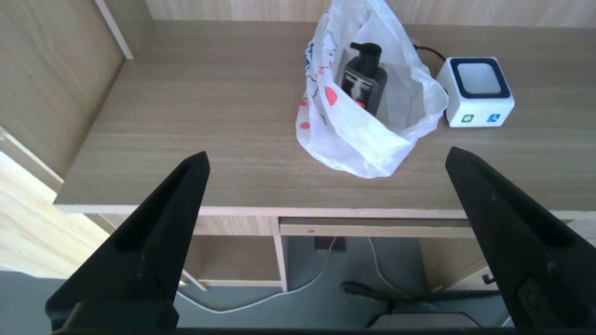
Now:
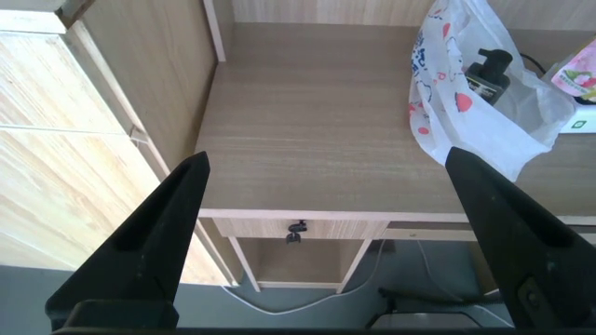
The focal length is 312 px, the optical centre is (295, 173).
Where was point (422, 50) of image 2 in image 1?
[311, 45]
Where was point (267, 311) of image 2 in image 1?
[213, 309]
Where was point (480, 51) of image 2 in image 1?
[351, 45]
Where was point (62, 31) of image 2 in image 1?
out of view
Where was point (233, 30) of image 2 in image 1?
[150, 27]
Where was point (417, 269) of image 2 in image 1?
[367, 266]
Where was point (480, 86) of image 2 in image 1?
[358, 79]
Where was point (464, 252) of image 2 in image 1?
[412, 249]
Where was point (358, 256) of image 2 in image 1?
[279, 253]
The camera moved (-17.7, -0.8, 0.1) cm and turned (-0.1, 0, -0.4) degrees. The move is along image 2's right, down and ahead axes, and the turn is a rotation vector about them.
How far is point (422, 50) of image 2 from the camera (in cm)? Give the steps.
In image 1: (311, 45)
Lens distortion: small
With the camera's turn undone = (311, 45) rotated by (0.1, 0, 0.4) degrees = (312, 44)
Disparity in x = 312 − 422 = -110 px
Pixels from centre = 312 − 295 = 17 px
Depth = (focal length × move right − pixels from centre × move ahead) / disparity = (312 × (-17.7) − 17 × 0.1) / (-110) = (-5522.4 − 1.7) / (-110) = -5524.1 / (-110) = 50.2 cm
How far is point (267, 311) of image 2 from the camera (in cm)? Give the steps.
In image 1: (213, 309)
Lens distortion: small
With the camera's turn undone = (213, 309) rotated by (0.1, 0, 0.4) degrees = (212, 308)
Disparity in x = 212 − 267 = -55 px
Pixels from centre = 212 − 295 = -83 px
Depth = (focal length × move right − pixels from centre × move ahead) / disparity = (312 × (-17.7) − (-83) × 0.1) / (-55) = (-5522.4 − (-8.3)) / (-55) = -5514.1 / (-55) = 100.3 cm
